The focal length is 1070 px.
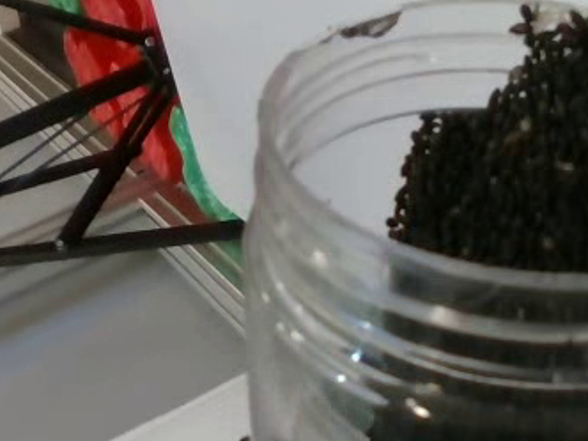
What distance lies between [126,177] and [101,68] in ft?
0.392

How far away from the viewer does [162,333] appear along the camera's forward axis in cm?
102.7

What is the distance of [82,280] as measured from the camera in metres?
1.115

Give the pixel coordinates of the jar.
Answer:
(502, 369)

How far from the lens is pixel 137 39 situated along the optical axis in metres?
0.929

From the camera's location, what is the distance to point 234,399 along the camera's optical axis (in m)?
0.926

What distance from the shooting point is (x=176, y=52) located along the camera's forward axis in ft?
2.544

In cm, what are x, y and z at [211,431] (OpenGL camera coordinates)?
(-6.9, -17.9, -89.8)

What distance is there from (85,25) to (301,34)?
0.382 m

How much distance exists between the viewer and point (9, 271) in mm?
1077

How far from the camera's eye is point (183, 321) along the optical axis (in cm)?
103.7

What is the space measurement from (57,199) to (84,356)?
0.217 meters

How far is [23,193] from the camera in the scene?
3.837 feet

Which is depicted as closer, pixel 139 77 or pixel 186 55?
pixel 186 55

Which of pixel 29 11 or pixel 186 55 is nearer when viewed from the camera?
pixel 186 55

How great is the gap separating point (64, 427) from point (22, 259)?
0.201 m

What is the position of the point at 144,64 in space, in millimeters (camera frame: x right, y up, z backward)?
(-129, 134, -928)
